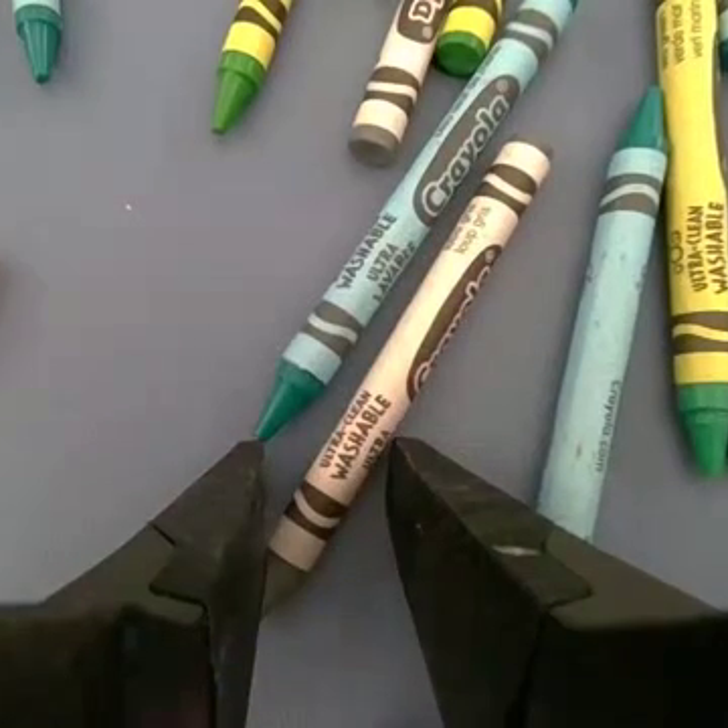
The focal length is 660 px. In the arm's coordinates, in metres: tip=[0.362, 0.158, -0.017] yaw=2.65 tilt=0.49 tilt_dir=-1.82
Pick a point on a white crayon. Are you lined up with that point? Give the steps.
White crayon: pixel (415, 346)
Spot straight below the gripper: (339, 471)
Offset right in the picture: about 0.012 m
Offset up in the picture: about 0.019 m
Picture right, in the arm's axes = (cos(yaw), sin(yaw)) = (cos(2.65), sin(2.65)) = (-0.882, 0.472)
Picture up, in the arm's axes = (-sin(yaw), cos(yaw)) = (-0.472, -0.882)
Move = offset right * picture right + offset up * picture up = 0.012 * (-0.882, 0.472) + 0.019 * (-0.472, -0.882) = (-0.020, -0.011) m
Goal = tip + move = (0.362, 0.158) + (-0.020, -0.011) = (0.342, 0.147) m
Distance to move = sqrt((-0.020)^2 + (-0.011)^2) = 0.023 m
Lined up (within 0.02 m)? 0.023 >= 0.02, so no
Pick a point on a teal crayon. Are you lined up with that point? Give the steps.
Teal crayon: pixel (407, 213)
Spot straight below the gripper: (339, 471)
Offset right in the picture: about 0.011 m
Offset up in the picture: about 0.040 m
Picture right, in the arm's axes = (cos(yaw), sin(yaw)) = (cos(2.65), sin(2.65)) = (-0.882, 0.472)
Picture up, in the arm's axes = (-sin(yaw), cos(yaw)) = (-0.472, -0.882)
Move = offset right * picture right + offset up * picture up = 0.011 * (-0.882, 0.472) + 0.040 * (-0.472, -0.882) = (-0.029, -0.030) m
Goal = tip + move = (0.362, 0.158) + (-0.029, -0.030) = (0.333, 0.128) m
Distance to move = sqrt((-0.029)^2 + (-0.030)^2) = 0.042 m
Lined up (within 0.02 m)? 0.042 >= 0.02, so no
